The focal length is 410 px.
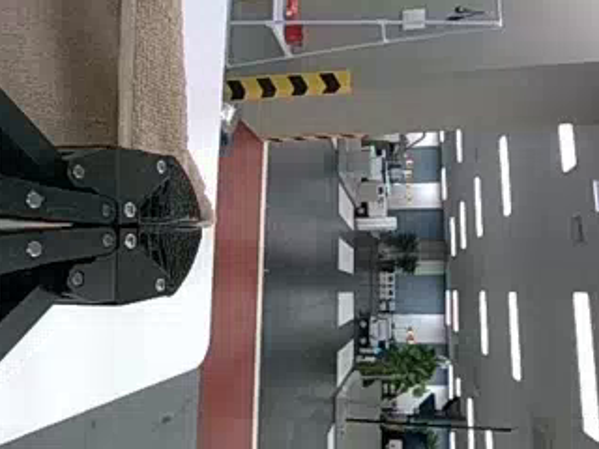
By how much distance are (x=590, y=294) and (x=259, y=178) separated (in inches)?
119.71

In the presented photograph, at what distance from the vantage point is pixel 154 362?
481 millimetres

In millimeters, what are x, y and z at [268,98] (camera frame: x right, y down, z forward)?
(-179, -755, 2449)

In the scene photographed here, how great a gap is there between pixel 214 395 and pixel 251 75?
1974 mm

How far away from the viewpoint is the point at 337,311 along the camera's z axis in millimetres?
6675

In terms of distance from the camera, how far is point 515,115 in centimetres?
250.9

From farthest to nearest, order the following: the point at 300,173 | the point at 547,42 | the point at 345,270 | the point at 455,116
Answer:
1. the point at 345,270
2. the point at 300,173
3. the point at 455,116
4. the point at 547,42

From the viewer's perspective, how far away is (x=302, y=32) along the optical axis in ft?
7.158

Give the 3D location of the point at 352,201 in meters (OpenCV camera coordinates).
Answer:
(1.165, -0.507, 8.733)

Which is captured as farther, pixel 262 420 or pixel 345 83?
pixel 262 420

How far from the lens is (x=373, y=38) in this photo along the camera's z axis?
2250 millimetres

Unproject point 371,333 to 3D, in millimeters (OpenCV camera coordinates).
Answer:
(1668, 2520, 9249)

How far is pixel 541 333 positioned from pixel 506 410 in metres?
2.478

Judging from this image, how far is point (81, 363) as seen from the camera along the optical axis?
0.381 meters

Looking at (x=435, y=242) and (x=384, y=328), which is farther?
(x=435, y=242)

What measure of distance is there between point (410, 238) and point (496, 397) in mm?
7924

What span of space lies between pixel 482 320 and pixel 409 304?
633.4 centimetres

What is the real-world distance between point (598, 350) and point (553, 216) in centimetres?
155.1

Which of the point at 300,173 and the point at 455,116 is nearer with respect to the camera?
the point at 455,116

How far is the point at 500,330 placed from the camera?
21.907ft

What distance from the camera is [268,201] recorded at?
11.630 ft

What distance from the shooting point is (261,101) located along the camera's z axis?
2524 millimetres

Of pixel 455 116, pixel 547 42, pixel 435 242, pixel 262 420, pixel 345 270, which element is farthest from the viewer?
pixel 435 242
